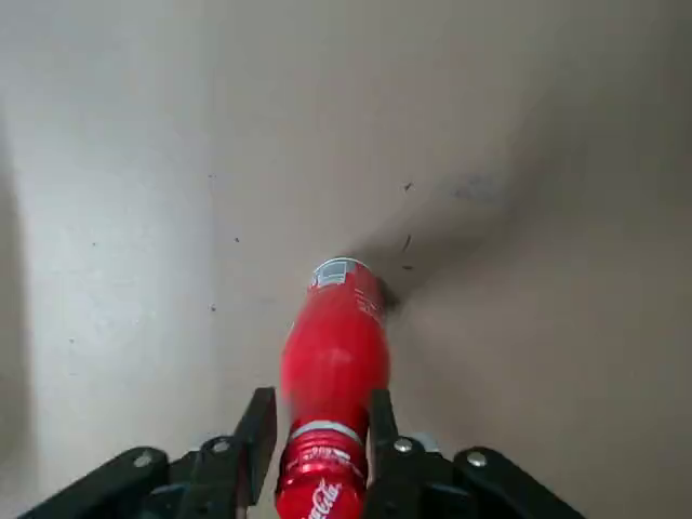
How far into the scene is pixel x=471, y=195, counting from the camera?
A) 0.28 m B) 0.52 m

A)

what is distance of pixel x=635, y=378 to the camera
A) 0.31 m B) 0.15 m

A)

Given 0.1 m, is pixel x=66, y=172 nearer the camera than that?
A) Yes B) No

B)

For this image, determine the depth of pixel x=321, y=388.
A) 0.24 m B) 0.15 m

B)

